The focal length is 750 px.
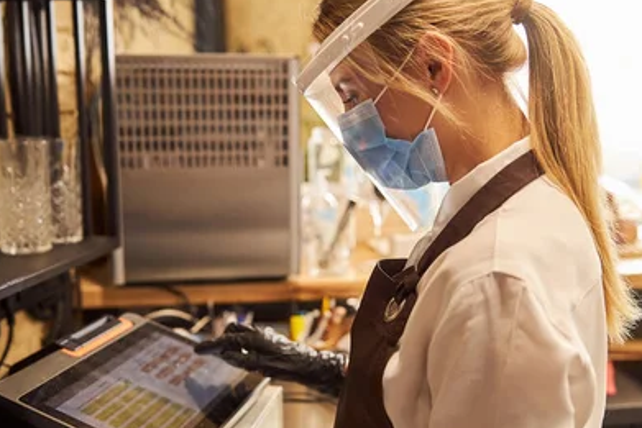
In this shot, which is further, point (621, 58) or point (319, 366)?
point (621, 58)

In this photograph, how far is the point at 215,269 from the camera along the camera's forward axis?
1645 millimetres

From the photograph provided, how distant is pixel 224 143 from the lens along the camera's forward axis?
158 cm

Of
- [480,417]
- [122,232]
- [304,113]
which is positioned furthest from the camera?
[304,113]

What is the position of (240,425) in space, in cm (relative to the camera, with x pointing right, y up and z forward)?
(-12, -32, 111)

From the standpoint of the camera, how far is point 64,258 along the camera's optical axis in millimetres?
1251

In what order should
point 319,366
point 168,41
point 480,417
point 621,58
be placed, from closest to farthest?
1. point 480,417
2. point 319,366
3. point 168,41
4. point 621,58

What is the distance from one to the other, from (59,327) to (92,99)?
0.53 metres

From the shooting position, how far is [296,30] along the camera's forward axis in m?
3.77

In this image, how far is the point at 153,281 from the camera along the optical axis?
1633mm

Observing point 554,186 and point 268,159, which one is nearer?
point 554,186

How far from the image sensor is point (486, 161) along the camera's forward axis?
868mm

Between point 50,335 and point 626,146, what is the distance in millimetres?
5465

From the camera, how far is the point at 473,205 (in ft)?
2.75

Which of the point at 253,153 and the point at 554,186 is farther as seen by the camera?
the point at 253,153

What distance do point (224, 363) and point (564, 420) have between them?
2.23ft

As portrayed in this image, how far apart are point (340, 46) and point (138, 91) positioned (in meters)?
0.76

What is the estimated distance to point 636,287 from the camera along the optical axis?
69.0 inches

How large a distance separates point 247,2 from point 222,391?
289 centimetres

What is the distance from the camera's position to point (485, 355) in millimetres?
697

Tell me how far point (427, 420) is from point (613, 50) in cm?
542

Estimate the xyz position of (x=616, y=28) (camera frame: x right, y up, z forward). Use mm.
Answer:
(2139, 1339, 5526)

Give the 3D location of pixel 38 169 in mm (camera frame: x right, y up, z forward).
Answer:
(-479, 75, 1285)
